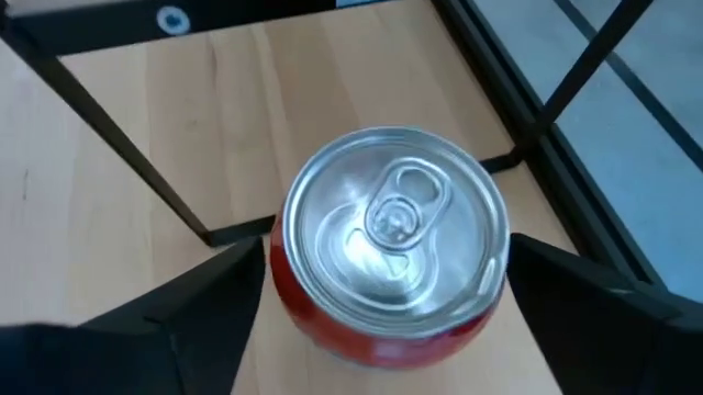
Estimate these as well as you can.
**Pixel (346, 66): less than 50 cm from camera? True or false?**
True.

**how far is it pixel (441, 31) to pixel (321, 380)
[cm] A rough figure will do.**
Estimated: 28 cm.

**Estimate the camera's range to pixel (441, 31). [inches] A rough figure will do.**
It's 12 in away.

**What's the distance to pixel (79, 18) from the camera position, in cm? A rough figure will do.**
Looks like 8 cm.

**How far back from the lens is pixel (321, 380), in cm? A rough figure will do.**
Looks like 18 cm.

